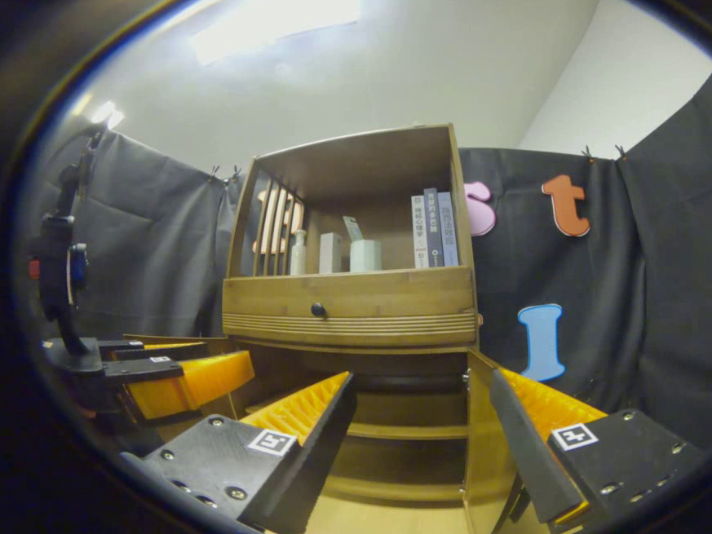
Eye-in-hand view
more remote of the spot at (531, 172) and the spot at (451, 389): The spot at (531, 172).
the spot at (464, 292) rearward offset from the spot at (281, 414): 31.4 centimetres.
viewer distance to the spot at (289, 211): 99.5 centimetres.
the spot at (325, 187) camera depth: 92.7 centimetres.
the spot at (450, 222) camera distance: 64.9 centimetres.
